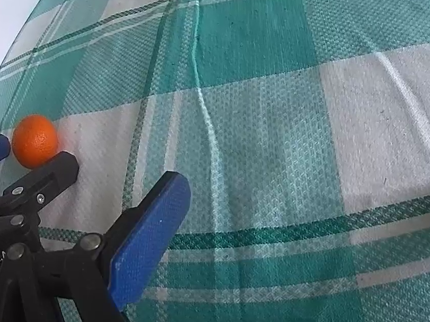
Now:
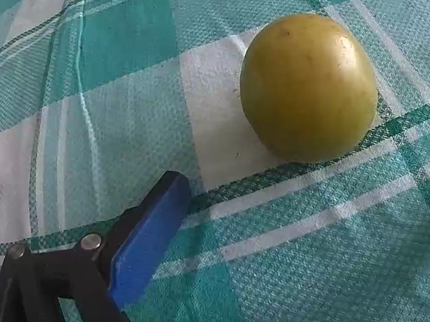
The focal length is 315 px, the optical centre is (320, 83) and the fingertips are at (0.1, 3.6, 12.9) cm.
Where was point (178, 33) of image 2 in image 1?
[316, 41]
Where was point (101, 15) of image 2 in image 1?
[221, 7]
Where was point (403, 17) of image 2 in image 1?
out of view
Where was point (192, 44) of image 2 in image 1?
[333, 55]
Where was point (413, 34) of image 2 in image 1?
out of view
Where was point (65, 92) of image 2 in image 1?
[178, 85]
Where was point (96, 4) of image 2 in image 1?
out of view
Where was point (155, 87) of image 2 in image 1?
[293, 97]
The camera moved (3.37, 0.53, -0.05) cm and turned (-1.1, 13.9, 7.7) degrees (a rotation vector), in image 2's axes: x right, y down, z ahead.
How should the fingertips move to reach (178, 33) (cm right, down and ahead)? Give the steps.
Match in image 1: (316, 41)
Lens distortion: too large to triangulate
Depth ≈ 15.9 cm
Right of the camera ≈ -7.8 cm
Down from the camera ≈ -2.7 cm
From the fingertips = (right, down, depth) − fingertips = (-7.8, -2.7, 15.9) − (0.1, 3.6, 12.9) = (-7.9, -6.3, 3.0) cm
Between the fingers? no
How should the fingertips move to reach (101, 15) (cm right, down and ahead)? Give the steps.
Match in image 1: (221, 7)
Lens distortion: too large to triangulate
Depth ≈ 17.2 cm
Right of the camera ≈ -14.9 cm
Down from the camera ≈ -4.6 cm
From the fingertips = (right, down, depth) − fingertips = (-14.9, -4.6, 17.2) − (0.1, 3.6, 12.9) = (-15.0, -8.2, 4.3) cm
Between the fingers? no
